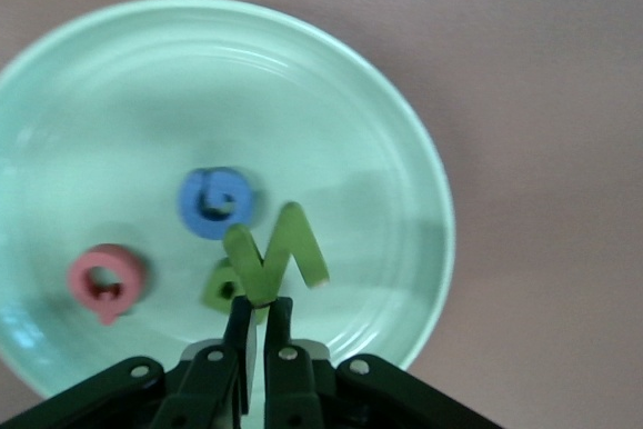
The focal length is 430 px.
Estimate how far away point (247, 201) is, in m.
0.18
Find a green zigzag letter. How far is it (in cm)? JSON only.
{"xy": [277, 257], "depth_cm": 15.9}
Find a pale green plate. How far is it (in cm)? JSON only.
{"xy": [199, 6], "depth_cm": 14.3}
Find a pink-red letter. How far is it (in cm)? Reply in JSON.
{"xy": [107, 279], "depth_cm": 19.7}
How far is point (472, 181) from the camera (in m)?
0.19
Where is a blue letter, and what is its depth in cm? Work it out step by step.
Location: (215, 201)
Opposite edges: (179, 203), (254, 203)
Size in pixels = 254 - 179 = 75 px
Physical size ≈ 3.2 cm
Distance = focal length × physical size / size in pixels = 430 × 3.2 / 75 = 18.3 cm
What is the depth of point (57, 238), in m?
0.19
